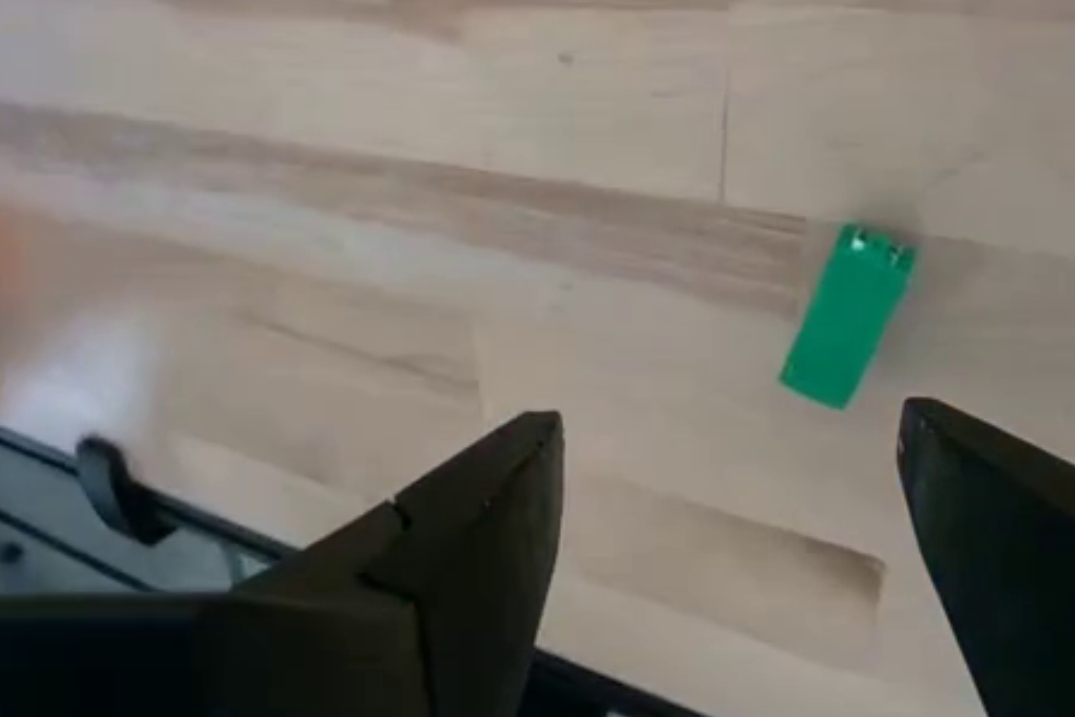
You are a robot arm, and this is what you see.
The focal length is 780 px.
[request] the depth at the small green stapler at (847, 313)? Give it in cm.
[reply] I'd say 16.7 centimeters.
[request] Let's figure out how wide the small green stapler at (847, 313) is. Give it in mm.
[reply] About 16 millimeters.
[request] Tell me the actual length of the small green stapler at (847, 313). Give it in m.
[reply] Estimated 0.038 meters.
